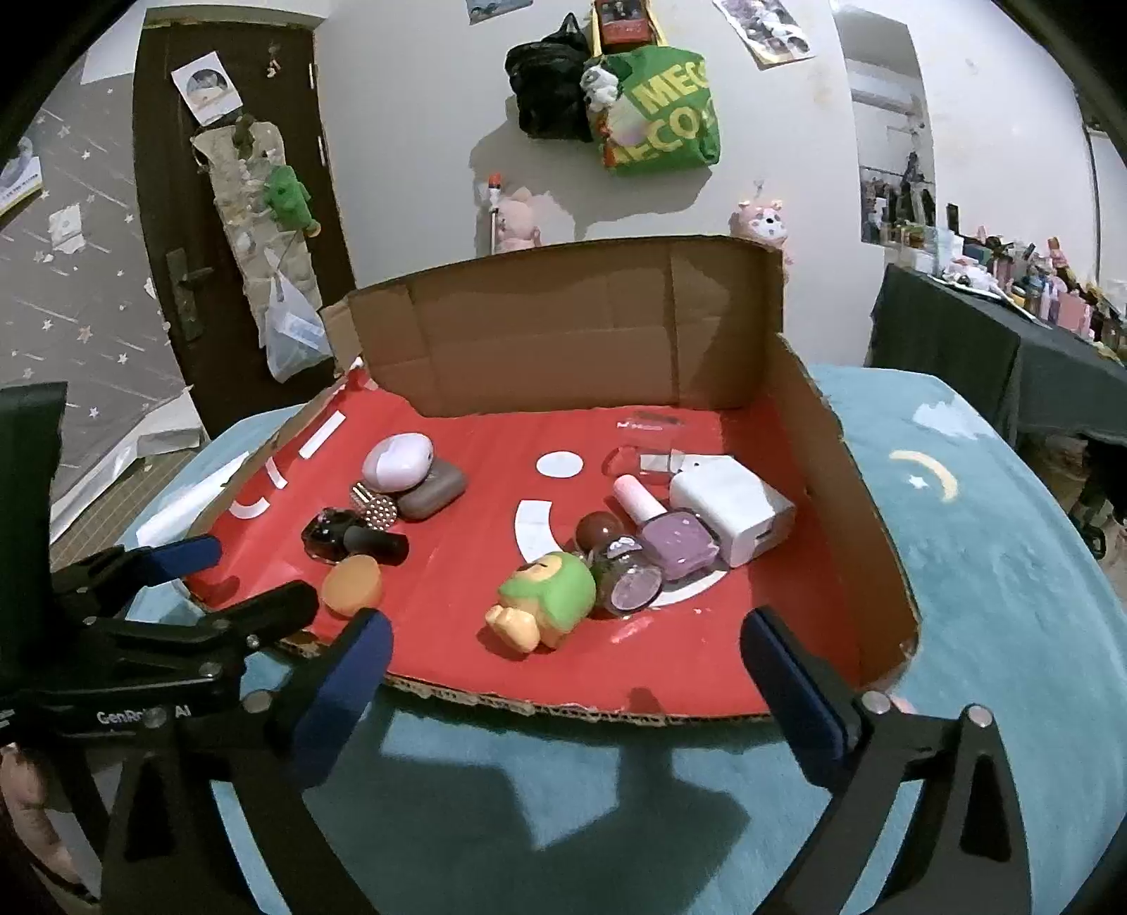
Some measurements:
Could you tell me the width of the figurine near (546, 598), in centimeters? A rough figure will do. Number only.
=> 3
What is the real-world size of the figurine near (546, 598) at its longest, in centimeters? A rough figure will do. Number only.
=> 5
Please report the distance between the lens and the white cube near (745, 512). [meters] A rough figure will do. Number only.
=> 0.20
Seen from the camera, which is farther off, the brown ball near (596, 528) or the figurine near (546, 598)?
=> brown ball
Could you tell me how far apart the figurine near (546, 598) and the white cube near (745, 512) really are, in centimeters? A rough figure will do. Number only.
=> 11
